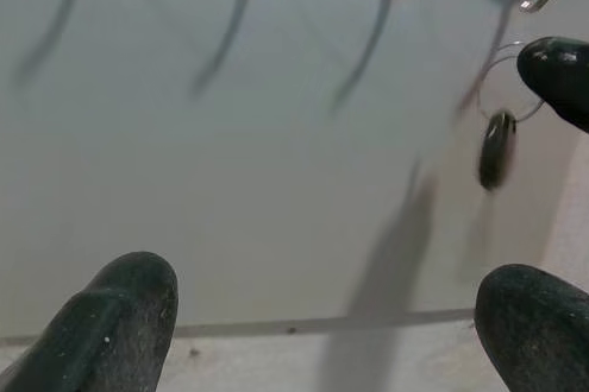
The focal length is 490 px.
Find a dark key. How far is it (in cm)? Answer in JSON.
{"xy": [495, 149], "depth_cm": 25.2}
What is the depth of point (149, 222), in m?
0.218
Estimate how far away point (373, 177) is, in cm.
23.9
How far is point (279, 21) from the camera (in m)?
0.202
